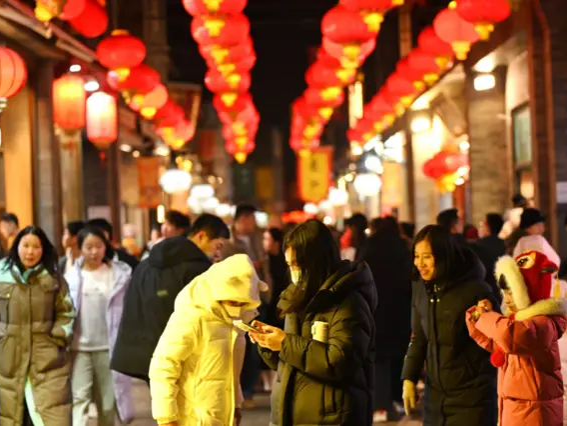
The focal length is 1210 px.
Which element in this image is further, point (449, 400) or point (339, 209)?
point (339, 209)

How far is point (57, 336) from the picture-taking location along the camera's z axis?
30.8 ft

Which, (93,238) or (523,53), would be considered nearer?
(93,238)

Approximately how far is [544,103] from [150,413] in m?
8.32

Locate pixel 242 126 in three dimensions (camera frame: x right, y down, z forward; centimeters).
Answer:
(-128, -267, 3725)

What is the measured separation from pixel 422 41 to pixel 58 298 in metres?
12.7

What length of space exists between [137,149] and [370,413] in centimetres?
3174

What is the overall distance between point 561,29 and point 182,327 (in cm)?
1271

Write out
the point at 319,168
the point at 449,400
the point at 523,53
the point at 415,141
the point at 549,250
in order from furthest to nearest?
the point at 319,168 > the point at 415,141 > the point at 523,53 > the point at 549,250 > the point at 449,400

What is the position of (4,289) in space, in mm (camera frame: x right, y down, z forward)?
(-2152, 589, 9292)

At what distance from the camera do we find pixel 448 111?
29.6m

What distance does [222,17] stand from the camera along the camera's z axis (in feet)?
55.4

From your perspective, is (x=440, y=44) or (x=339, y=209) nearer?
(x=440, y=44)

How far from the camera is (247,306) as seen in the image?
21.0 feet

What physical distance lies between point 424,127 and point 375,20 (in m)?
16.8

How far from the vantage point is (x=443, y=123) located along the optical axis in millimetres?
30354

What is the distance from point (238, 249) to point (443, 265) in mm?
6835

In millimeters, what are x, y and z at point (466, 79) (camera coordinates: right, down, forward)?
(3721, -2707, 24494)

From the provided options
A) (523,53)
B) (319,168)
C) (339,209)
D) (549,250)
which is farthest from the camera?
(339,209)

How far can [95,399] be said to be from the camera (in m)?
10.5

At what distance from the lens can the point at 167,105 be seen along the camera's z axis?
27.8 m

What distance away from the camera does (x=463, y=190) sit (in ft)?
97.7

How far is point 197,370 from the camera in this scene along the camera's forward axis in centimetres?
630
